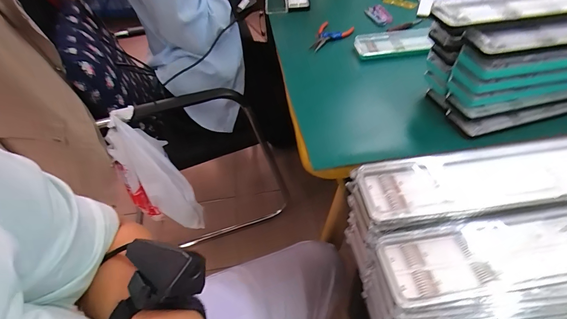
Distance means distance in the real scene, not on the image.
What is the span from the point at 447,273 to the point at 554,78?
0.317 meters

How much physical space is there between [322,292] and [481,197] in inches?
11.66

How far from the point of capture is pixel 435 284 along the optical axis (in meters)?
0.240

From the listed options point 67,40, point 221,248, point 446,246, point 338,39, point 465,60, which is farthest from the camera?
point 221,248

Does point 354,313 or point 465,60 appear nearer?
point 465,60

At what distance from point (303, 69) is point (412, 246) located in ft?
1.717

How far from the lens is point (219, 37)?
794mm

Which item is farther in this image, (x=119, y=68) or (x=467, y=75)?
(x=119, y=68)

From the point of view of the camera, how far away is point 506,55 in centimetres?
34.0

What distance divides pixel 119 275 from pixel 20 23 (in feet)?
2.088

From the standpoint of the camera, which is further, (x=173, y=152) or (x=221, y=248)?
(x=221, y=248)

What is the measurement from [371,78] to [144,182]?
65.7cm

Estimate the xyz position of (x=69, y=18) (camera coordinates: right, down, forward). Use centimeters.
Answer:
(-57.8, -38.2, 81.6)

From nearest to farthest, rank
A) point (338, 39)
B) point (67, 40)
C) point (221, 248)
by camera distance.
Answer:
1. point (338, 39)
2. point (67, 40)
3. point (221, 248)

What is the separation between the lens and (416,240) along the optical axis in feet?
0.864

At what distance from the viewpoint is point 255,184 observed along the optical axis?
1343mm

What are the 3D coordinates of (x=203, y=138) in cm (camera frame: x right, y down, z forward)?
(-25.6, -6.6, 96.2)

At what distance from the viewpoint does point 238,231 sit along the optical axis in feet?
3.968

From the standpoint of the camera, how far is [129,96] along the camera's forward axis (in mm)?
812

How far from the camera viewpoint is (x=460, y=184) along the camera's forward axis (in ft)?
0.980

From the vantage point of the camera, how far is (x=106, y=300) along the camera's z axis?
10.80 inches

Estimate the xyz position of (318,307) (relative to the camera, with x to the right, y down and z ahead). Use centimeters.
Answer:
(5.5, 23.5, 47.8)

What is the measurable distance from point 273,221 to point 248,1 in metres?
0.790
